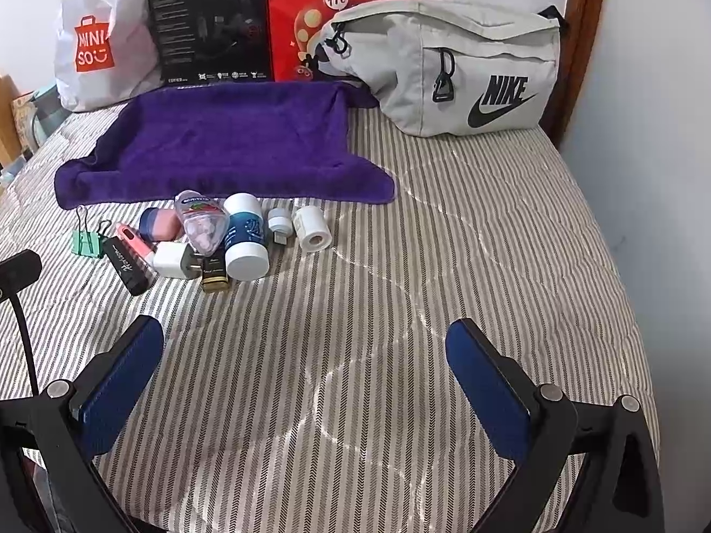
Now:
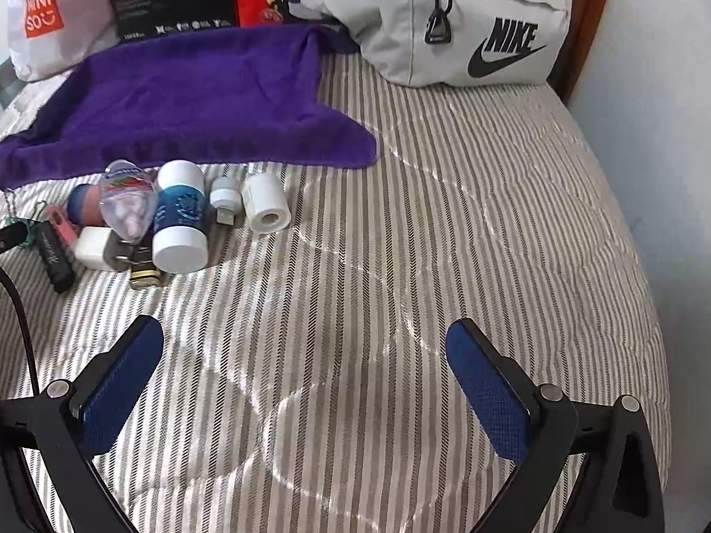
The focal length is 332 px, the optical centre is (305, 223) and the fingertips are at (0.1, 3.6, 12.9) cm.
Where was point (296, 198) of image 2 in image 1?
[334, 226]
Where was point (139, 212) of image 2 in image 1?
[208, 232]
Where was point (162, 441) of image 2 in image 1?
[230, 409]
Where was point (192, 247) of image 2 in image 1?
[260, 258]
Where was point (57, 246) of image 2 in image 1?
[129, 257]
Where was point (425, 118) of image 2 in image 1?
[433, 163]
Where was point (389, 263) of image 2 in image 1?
[406, 274]
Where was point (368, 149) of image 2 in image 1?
[387, 190]
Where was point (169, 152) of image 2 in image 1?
[227, 187]
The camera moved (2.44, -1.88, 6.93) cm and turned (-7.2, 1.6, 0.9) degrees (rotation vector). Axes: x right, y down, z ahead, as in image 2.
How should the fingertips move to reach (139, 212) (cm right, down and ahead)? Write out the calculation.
In image 1: (208, 232)
Lens distortion: too large to triangulate
Depth: about 20.0 cm
Right of the camera: about -11.0 cm
Down from the camera: about -0.7 cm
Offset = (right, down, depth) - fingertips = (-11.0, -0.7, 20.0) - (0.1, 3.6, 12.9) = (-11.1, -4.3, 7.1) cm
Is that point where the fingertips would close? no
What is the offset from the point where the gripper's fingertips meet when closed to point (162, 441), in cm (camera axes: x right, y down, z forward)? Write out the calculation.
In image 1: (230, 409)
Lens distortion: too large to triangulate
Depth: about 14.7 cm
Right of the camera: about -8.2 cm
Down from the camera: about 12.5 cm
Offset = (right, down, depth) - fingertips = (-8.2, 12.5, 14.7) - (0.1, 3.6, 12.9) = (-8.3, 8.9, 1.8) cm
Is that point where the fingertips would close? no
